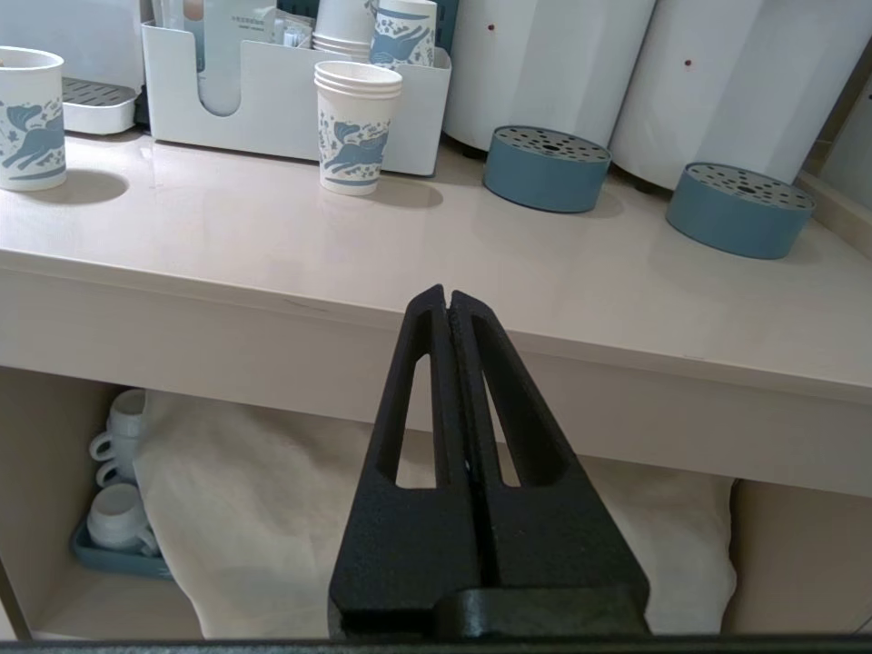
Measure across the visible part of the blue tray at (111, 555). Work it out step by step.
Real size ≈ 11.6 cm
Edge pixels: (72, 537), (160, 578)
Size in pixels = √((160 - 72)² + (578 - 537)²) = 97 px
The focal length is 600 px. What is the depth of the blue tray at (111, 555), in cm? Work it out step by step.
Distance = focal length × real size / size in pixels = 600 × 11.6 / 97 = 71.8 cm
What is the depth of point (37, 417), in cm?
60.9
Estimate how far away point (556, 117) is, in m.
0.628
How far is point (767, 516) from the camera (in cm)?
66.9
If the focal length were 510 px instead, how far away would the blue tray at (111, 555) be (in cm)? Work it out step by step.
Distance = focal length × real size / size in pixels = 510 × 11.6 / 97 = 61.0 cm
